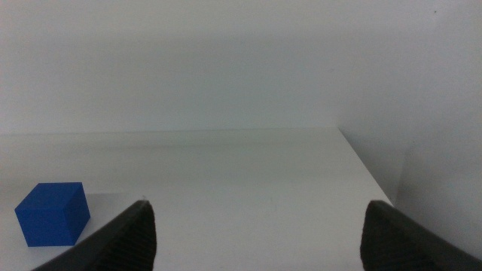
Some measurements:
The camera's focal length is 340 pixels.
Would moving the gripper 0.5 meters in its pointing direction leave it still before the blue cube?
Answer: no
how far left or right do the fingers have to go to be in line with the blue cube
(in m)
Answer: 0.199 meters left
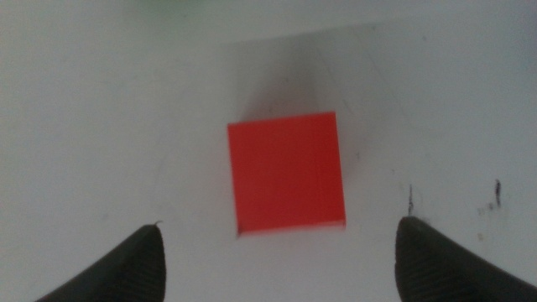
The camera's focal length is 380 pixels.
Would moving the gripper 0.1 meters in its pointing direction leave it still before the red cube?
Answer: no
